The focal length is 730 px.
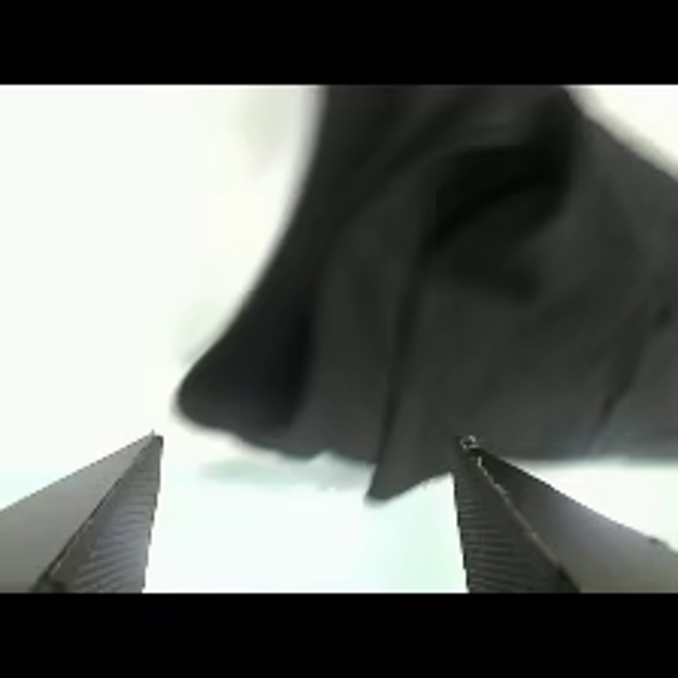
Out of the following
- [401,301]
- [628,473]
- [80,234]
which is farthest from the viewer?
[628,473]

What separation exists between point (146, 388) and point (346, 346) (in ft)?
0.29

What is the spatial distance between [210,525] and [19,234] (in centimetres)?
14.3

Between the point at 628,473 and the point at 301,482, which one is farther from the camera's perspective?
the point at 628,473

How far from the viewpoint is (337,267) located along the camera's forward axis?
0.965ft

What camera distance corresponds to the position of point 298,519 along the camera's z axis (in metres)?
0.33

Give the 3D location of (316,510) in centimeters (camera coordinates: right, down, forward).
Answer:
(0.0, 7.3, 33.5)

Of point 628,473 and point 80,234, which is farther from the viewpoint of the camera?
point 628,473

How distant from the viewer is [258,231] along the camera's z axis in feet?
0.87

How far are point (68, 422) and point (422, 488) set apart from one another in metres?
0.19

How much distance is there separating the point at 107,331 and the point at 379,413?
0.460ft

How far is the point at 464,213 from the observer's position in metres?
0.32

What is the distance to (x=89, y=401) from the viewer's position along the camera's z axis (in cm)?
25.2

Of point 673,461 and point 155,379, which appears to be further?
point 673,461

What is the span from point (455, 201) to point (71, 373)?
0.576 feet

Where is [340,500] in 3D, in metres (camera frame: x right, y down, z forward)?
(0.012, 0.071, 0.342)

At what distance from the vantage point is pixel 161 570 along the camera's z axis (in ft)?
0.96

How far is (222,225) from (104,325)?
0.176 ft

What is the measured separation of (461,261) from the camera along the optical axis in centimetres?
33.2

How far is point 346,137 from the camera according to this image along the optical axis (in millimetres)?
275

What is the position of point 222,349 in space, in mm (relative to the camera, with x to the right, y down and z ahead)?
(-36, 0, 277)

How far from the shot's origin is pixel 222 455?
294mm

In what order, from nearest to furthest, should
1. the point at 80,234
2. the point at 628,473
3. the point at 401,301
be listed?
the point at 80,234, the point at 401,301, the point at 628,473
